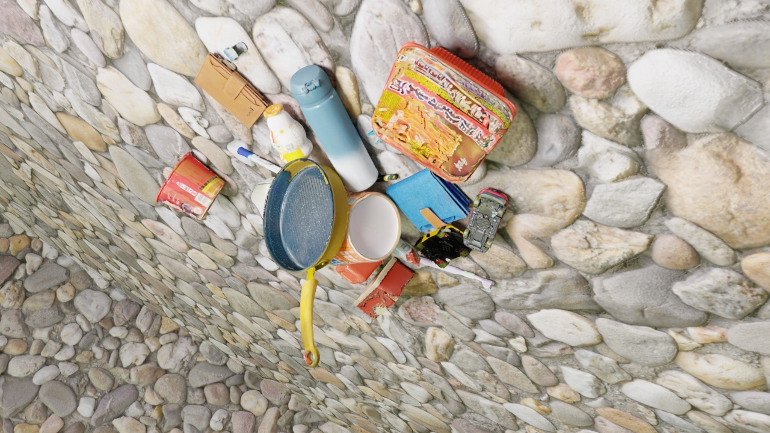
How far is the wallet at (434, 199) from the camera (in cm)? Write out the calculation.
Edges: (386, 189), (469, 212)
Real size parallel to the image plane ≈ 14.7 cm
Apparent size = sqrt((469 - 386)^2 + (212 - 189)^2) = 86 px
Focal length ≈ 550 px
Depth = focal length * real size / apparent size = 550 * 14.7 / 86 = 94.0 cm
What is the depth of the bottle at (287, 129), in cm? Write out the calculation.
Edges: (271, 104), (300, 158)
Real size parallel to the image plane ≈ 10.8 cm
Apparent size = sqrt((300 - 271)^2 + (158 - 104)^2) = 61 px
Depth = focal length * real size / apparent size = 550 * 10.8 / 61 = 97.4 cm
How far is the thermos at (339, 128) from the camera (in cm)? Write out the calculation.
Edges: (301, 68), (365, 190)
Real size parallel to the image plane ≈ 22.3 cm
Apparent size = sqrt((365 - 301)^2 + (190 - 68)^2) = 138 px
Depth = focal length * real size / apparent size = 550 * 22.3 / 138 = 88.9 cm
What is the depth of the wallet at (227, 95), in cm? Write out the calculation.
Edges: (202, 64), (261, 115)
Real size parallel to the image plane ≈ 14.0 cm
Apparent size = sqrt((261 - 202)^2 + (115 - 64)^2) = 78 px
Depth = focal length * real size / apparent size = 550 * 14.0 / 78 = 98.7 cm
